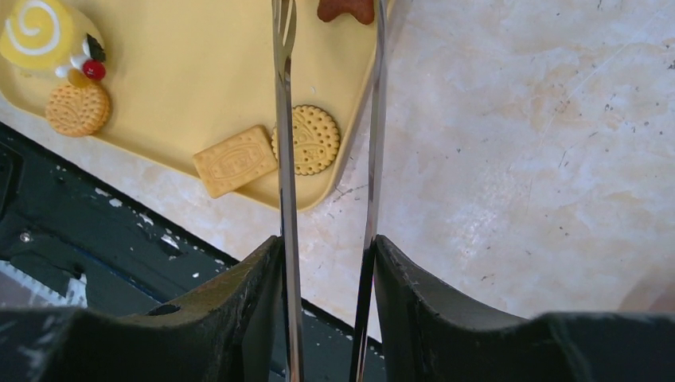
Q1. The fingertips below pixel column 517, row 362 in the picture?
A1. No.

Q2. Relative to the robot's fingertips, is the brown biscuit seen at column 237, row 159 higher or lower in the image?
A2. The brown biscuit seen at column 237, row 159 is higher in the image.

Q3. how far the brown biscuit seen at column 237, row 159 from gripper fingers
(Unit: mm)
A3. 130 mm, roughly.

